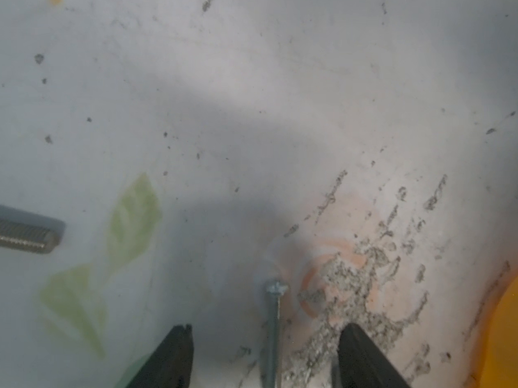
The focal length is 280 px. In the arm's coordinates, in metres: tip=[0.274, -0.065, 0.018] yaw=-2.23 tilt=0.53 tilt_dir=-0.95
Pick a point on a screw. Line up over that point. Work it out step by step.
Screw: at (278, 286)
Spot straight below the gripper: (261, 316)
Gap right in the picture ≈ 0.006 m
Gap up in the picture ≈ 0.011 m
Picture right, in the arm's axes = (cos(yaw), sin(yaw)) = (cos(-2.23), sin(-2.23)) = (-0.612, -0.790)
Picture up, in the arm's axes = (-sin(yaw), cos(yaw)) = (0.790, -0.612)
Move = gap right · picture right + gap up · picture up = 0.006 · (-0.612, -0.790) + 0.011 · (0.790, -0.612) = (0.005, -0.011) m
New position = tip + move = (0.274, -0.065) + (0.005, -0.011) = (0.279, -0.076) m
Distance to move = √(0.005² + (-0.011)²) = 0.012 m
Lined up to begin with (within 0.02 m)? 0.012 < 0.02, so yes
